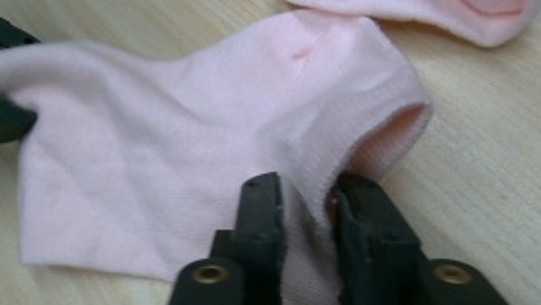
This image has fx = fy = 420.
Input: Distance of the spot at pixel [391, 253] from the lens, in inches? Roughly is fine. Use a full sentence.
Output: Measured from the camera, the spot at pixel [391, 253] is 3 inches away.
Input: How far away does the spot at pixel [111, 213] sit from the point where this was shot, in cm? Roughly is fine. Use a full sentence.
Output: From the lens, the spot at pixel [111, 213] is about 11 centimeters away.
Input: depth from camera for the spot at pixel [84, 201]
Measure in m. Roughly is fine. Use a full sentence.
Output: In this image, the depth of the spot at pixel [84, 201] is roughly 0.11 meters.
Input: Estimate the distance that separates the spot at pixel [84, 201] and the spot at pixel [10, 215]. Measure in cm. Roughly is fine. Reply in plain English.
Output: Straight-line distance, the spot at pixel [84, 201] to the spot at pixel [10, 215]: 5 centimeters.
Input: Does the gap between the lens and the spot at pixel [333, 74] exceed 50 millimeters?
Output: Yes.
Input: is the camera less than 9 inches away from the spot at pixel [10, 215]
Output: Yes.
